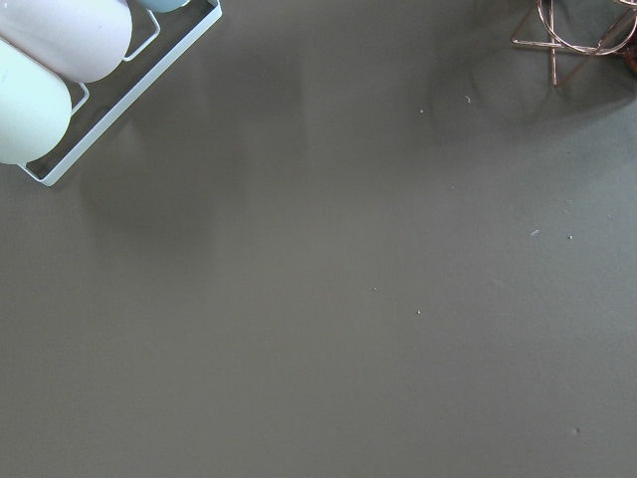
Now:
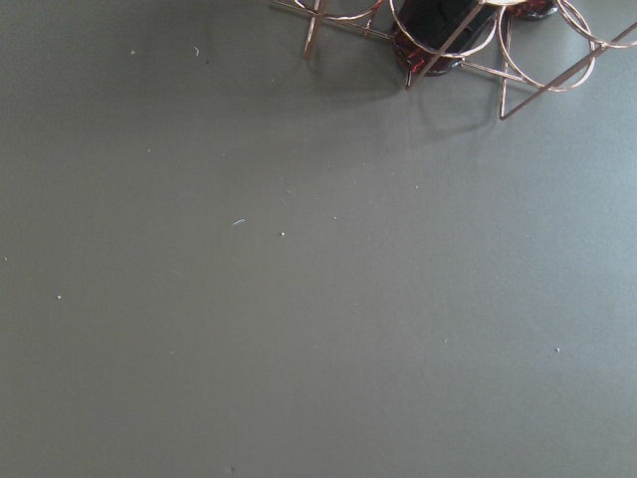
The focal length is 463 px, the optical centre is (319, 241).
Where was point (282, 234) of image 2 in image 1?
[570, 237]
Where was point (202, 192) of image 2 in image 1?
[501, 213]
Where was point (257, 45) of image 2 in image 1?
[512, 83]
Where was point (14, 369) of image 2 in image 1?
[401, 371]
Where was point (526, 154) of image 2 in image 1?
out of view
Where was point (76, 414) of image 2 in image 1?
[452, 400]
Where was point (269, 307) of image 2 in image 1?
[574, 298]
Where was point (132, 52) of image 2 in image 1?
[421, 111]
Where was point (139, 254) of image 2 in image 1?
[467, 270]
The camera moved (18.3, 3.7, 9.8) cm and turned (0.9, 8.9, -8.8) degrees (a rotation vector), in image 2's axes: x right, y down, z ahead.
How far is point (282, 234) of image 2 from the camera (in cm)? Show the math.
Same point in image 1: (570, 237)
Lens distortion: small
Without the rotation = (570, 237) rotated by (-0.9, -8.9, 8.8) degrees = (481, 275)
Shift in x = 481 - 282 = 199 px
Pixels from centre = 481 - 319 = 162 px
Depth = (focal length * move right - pixels from centre * move ahead) / shift = (463 * 18.3 - 162 * 9.8) / 199 = (8472.9 - 1587.6) / 199 = 6885.3 / 199 = 34.6 cm
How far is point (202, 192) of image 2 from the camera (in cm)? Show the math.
Same point in image 1: (501, 213)
Lens distortion: small
Without the rotation = (501, 213) rotated by (-0.9, -8.9, 8.8) degrees = (424, 243)
Shift in x = 424 - 202 = 222 px
Pixels from centre = 424 - 319 = 105 px
Depth = (focal length * move right - pixels from centre * move ahead) / shift = (463 * 18.3 - 105 * 9.8) / 222 = (8472.9 - 1029) / 222 = 7443.9 / 222 = 33.5 cm
